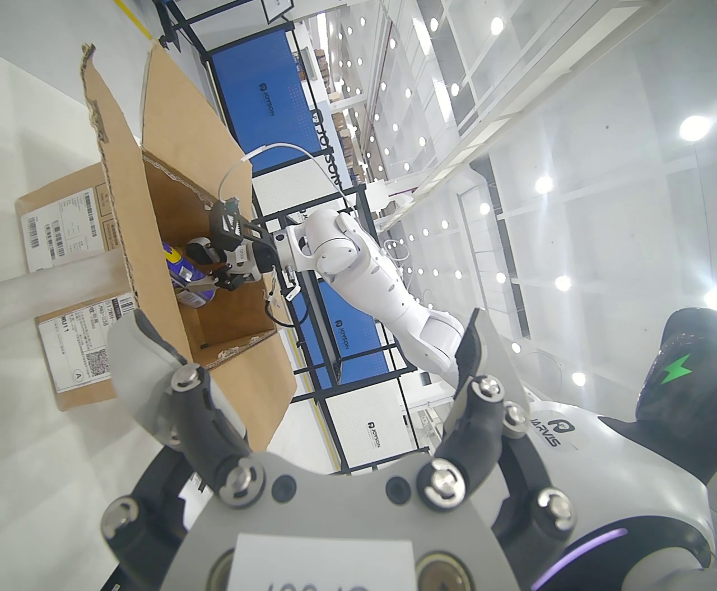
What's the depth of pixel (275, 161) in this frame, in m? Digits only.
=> 3.146
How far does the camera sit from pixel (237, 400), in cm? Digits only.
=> 29.5
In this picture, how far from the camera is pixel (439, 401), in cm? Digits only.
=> 438.0
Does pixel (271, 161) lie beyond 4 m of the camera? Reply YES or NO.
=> NO
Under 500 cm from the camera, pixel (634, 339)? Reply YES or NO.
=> YES
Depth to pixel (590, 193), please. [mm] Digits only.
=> 2556
